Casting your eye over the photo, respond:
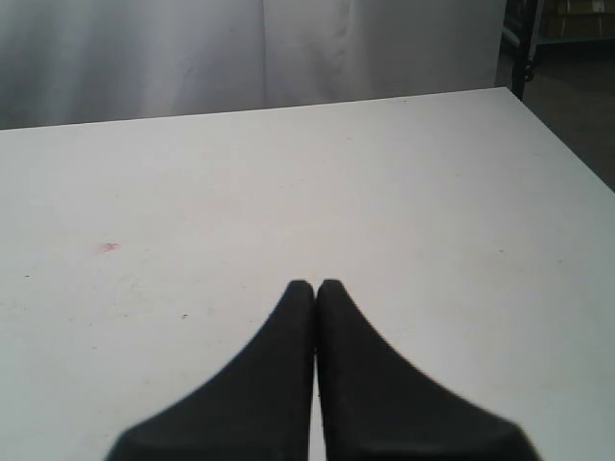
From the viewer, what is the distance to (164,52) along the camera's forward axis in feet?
2.45

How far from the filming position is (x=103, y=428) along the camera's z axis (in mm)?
296

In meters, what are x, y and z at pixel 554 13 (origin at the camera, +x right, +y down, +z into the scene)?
(1.182, -1.041, 2.265)

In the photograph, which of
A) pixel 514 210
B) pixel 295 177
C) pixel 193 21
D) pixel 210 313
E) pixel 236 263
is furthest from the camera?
pixel 193 21

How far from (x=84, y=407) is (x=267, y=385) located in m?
0.29

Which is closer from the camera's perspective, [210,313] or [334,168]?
[210,313]

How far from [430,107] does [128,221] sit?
0.40 m

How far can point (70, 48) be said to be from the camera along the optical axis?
0.74m

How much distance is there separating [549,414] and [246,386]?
0.28 m

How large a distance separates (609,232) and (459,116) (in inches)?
9.56

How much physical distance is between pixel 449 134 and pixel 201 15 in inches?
16.66

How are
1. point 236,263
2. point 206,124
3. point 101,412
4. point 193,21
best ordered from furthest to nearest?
point 193,21, point 206,124, point 236,263, point 101,412

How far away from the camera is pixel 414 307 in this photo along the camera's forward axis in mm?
355

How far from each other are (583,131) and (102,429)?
201.1cm

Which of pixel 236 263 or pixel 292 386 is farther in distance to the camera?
pixel 236 263

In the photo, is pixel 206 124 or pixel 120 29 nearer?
pixel 206 124

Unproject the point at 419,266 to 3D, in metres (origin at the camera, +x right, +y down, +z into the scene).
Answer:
(0.091, 0.029, 0.388)

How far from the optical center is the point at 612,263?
1.238 ft

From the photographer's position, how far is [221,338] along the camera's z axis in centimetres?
34.4

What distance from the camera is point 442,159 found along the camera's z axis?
0.52 m

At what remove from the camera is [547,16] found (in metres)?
2.28

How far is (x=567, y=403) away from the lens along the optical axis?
0.952 feet

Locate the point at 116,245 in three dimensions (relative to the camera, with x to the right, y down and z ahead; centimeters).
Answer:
(-17.2, 1.3, 43.3)
